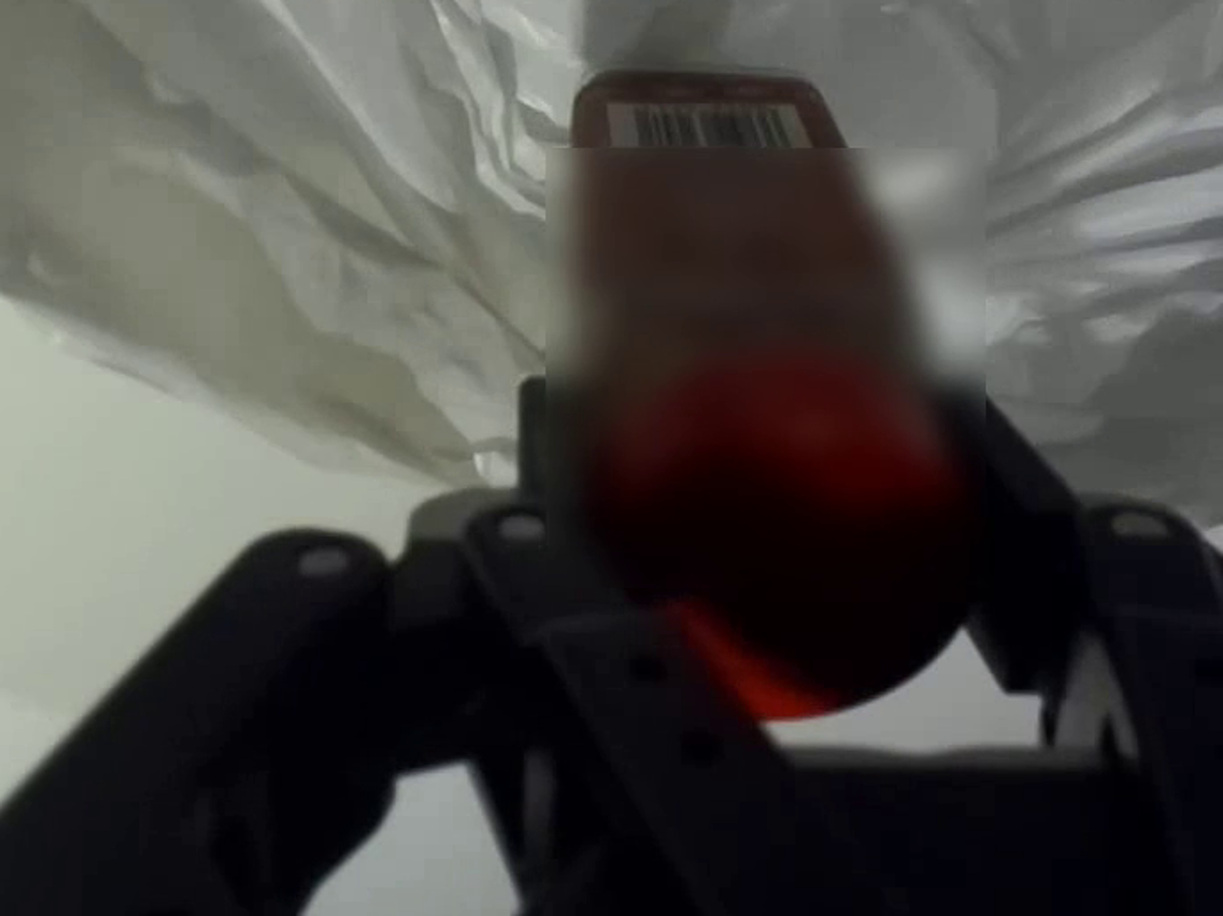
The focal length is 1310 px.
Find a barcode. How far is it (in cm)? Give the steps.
Location: (648, 125)
Edges: (610, 126), (803, 126)
Span in pixels = 803 - 610 = 193 px
Physical span ~ 2.9 cm
Distance = focal length * physical span / span in pixels = 1310 * 2.9 / 193 = 19.7 cm
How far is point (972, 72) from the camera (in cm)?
23.3
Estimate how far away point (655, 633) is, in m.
0.101
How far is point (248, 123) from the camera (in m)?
0.205
